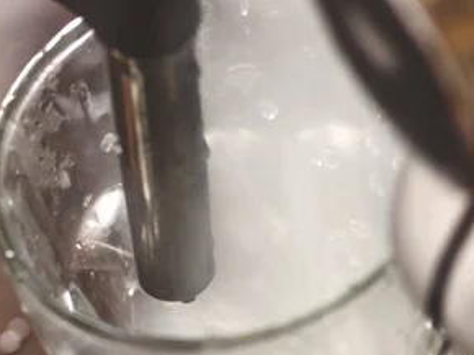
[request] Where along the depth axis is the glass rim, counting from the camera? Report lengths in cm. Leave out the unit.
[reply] 34.5
